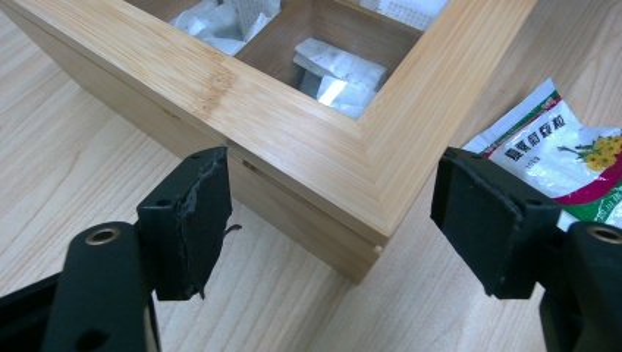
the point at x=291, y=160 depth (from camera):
0.087 m
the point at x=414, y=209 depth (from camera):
0.170 m
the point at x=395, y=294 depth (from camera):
0.152 m
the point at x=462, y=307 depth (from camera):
0.148 m
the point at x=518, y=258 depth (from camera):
0.071 m
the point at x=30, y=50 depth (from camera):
0.240 m
